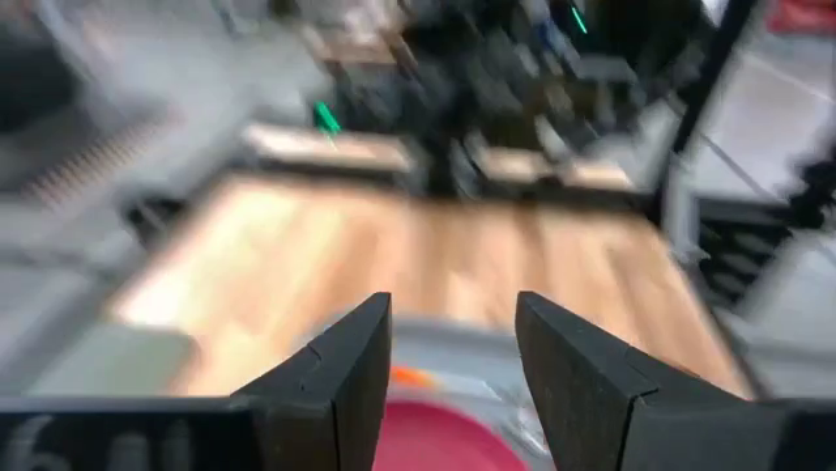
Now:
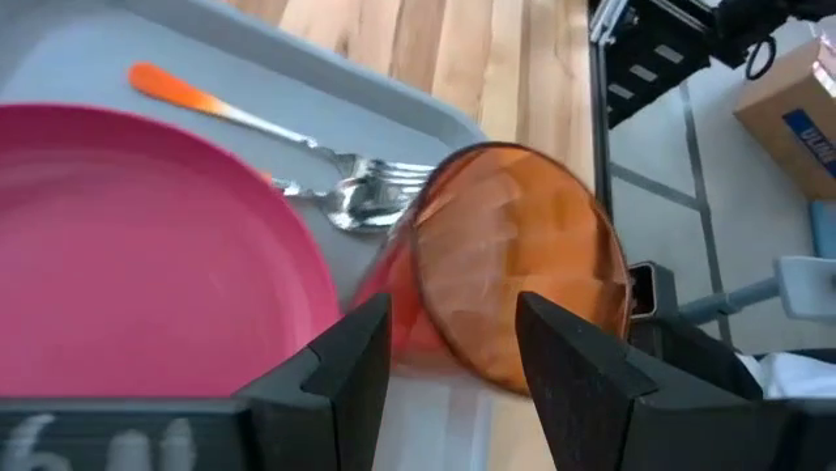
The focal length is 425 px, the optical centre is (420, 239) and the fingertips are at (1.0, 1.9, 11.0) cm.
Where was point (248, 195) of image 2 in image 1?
[466, 434]
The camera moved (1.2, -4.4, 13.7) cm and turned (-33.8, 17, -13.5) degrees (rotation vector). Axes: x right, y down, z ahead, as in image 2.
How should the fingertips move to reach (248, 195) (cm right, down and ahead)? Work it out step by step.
Same point in image 1: (466, 434)
Lens distortion: small
With the camera's turn undone = (466, 434) rotated by (33.8, -17, 13.5) degrees = (322, 162)
Shift in x = 322 - 248 = 74 px
Pixels from centre = 322 - 420 = -98 px
Depth = (focal length · move right - pixels from centre · move ahead) / shift = (425 · 1.2 - (-98) · 13.7) / 74 = (510 - (-1342.6)) / 74 = 1852.6 / 74 = 25.0 cm
Right of the camera = (x - centre x) · depth / focal length = (248 - 420) · 25.0 / 425 = -10.1 cm
Down from the camera = (y - centre y) · depth / focal length = (195 - 239) · 25.0 / 425 = -2.6 cm
From the fingertips = (right, down, depth) - fingertips = (-10.1, -2.6, 25.0) - (1.0, 1.9, 11.0) = (-11.1, -4.5, 14.0) cm
Between the fingers? no
